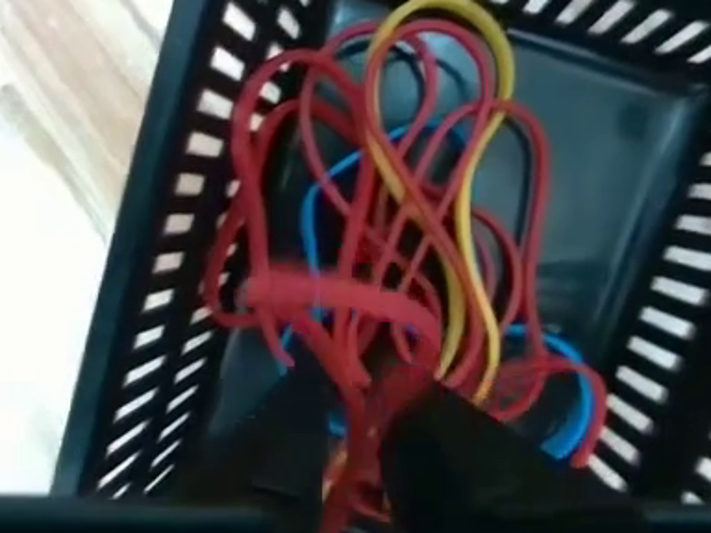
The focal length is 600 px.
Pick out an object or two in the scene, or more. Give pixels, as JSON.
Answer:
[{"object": "red rubber band strand", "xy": [345, 474]}]

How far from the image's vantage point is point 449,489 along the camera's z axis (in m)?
0.069

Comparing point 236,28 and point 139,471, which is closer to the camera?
point 236,28

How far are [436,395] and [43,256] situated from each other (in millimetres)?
107

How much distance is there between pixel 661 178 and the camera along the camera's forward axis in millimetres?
138

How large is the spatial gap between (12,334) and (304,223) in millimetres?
82

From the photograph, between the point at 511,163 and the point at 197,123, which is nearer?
the point at 197,123

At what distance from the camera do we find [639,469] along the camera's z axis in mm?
125

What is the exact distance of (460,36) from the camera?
0.128 meters

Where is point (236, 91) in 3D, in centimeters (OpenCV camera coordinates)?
(-2.1, -3.1, 10.4)

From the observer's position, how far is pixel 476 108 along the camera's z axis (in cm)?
12.8

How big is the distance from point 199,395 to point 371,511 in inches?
1.97

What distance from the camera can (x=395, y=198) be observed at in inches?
5.05

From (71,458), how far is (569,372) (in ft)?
0.346

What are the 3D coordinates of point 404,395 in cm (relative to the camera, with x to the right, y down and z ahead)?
(0.7, 1.8, 8.7)

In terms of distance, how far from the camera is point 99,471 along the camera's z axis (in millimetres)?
99

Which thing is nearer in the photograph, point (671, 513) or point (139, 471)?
point (671, 513)

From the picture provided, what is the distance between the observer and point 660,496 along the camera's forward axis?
4.66 inches
